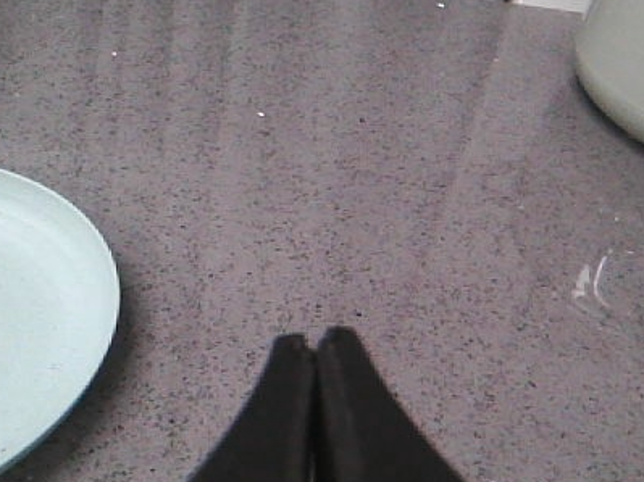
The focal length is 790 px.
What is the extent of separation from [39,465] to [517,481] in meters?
0.191

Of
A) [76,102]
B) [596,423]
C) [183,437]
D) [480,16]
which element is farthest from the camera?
[480,16]

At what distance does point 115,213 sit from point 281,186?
97mm

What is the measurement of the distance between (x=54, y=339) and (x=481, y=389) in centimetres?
19.3

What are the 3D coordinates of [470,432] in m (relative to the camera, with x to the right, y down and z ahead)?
(0.065, 0.083, 0.355)

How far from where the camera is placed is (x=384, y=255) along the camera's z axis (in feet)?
1.417

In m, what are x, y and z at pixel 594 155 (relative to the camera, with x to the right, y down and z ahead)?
(0.190, -0.060, 0.547)

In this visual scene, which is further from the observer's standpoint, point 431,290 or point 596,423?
point 431,290

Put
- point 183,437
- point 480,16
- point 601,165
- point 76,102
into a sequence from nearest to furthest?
point 183,437, point 76,102, point 601,165, point 480,16

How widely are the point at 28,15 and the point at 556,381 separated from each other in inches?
17.15

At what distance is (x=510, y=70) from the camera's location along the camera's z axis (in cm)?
62.5

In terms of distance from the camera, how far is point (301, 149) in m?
0.495

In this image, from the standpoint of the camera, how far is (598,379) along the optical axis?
0.391 m

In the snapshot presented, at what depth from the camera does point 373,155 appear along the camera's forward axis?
1.653 ft

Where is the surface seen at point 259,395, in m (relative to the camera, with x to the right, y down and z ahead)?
(-0.007, 0.018, 0.095)

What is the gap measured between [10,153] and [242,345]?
18.5 cm

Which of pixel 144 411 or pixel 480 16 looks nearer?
pixel 144 411

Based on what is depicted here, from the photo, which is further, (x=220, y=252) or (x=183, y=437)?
(x=220, y=252)

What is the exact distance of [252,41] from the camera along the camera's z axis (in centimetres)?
59.2

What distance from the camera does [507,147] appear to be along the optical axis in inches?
21.13

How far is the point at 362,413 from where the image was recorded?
90 mm

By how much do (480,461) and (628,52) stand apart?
32.2 cm

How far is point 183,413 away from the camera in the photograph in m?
0.336
